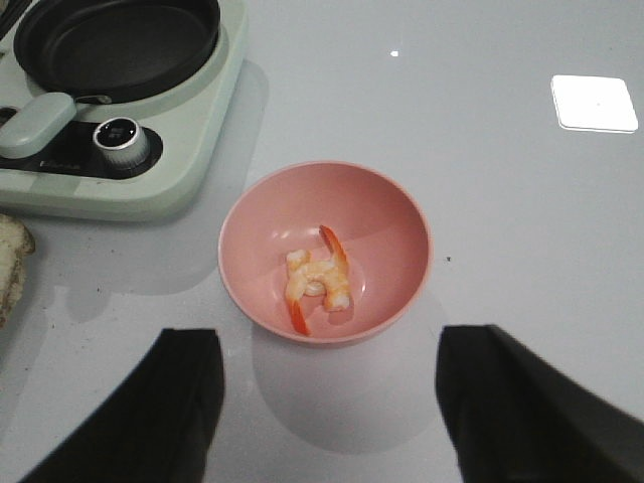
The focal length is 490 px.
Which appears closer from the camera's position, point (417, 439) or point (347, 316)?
point (417, 439)

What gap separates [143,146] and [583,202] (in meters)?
0.340

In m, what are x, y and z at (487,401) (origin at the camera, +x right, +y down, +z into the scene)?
(0.031, 0.031, 0.091)

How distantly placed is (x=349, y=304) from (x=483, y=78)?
0.281 m

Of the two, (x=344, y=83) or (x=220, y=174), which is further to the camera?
(x=344, y=83)

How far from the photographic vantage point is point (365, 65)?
1.634 feet

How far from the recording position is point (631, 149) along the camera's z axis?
0.431 meters

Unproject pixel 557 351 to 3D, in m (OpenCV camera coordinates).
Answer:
(0.159, 0.081, 0.332)

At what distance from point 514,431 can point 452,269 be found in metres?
0.291

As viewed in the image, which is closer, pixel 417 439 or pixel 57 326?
pixel 417 439

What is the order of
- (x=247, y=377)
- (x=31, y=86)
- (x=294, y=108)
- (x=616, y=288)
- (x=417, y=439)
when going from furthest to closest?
1. (x=294, y=108)
2. (x=31, y=86)
3. (x=616, y=288)
4. (x=247, y=377)
5. (x=417, y=439)

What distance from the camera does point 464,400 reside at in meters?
0.097

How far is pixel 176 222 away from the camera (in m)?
0.394

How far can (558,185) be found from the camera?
16.14 inches

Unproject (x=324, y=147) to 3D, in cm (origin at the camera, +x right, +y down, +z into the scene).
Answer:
(0.5, -7.3, 43.7)

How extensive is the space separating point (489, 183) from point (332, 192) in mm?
141

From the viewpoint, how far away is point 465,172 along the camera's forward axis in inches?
16.49

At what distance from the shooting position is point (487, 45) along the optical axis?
512mm

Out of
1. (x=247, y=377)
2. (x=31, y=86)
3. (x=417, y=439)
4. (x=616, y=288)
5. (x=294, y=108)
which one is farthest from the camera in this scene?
(x=294, y=108)

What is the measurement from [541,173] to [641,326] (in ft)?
0.460

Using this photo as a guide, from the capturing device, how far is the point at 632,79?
1.576 feet

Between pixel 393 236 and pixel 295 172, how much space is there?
0.273 feet

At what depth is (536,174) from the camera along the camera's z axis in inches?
16.39
